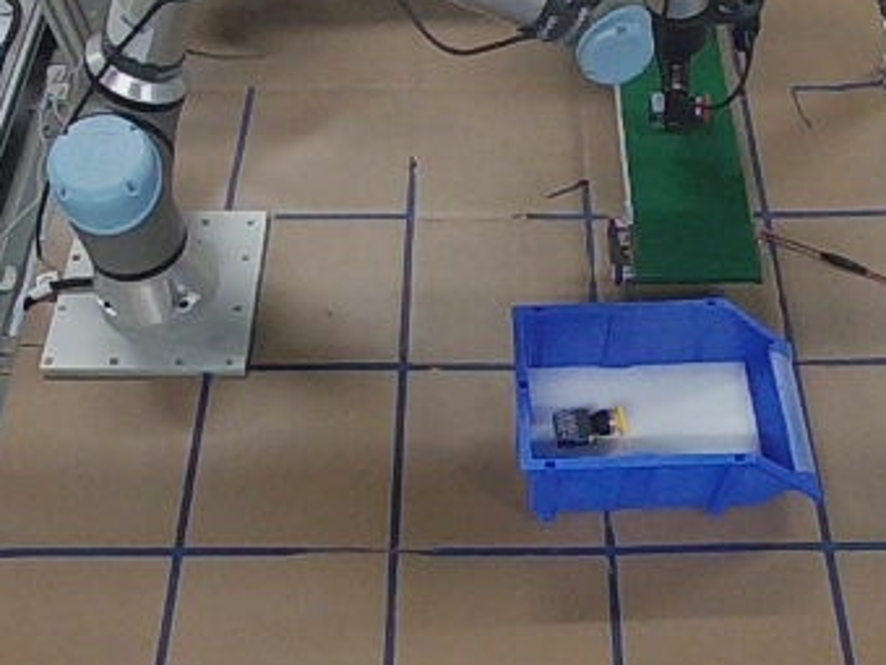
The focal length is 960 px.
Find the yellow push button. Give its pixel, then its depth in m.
(571, 426), 1.073 m
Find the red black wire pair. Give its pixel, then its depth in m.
(822, 254), 1.260 m
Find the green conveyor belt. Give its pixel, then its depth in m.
(689, 191), 1.233 m
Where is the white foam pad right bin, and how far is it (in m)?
(673, 410), 1.112 m
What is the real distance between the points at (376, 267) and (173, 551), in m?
0.44
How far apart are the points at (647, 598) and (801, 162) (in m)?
0.68
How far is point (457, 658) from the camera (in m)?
1.00
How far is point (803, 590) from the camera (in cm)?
103.3
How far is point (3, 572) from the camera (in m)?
1.05
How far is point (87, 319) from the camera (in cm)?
119.8
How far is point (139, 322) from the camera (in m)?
1.18
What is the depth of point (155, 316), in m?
1.18
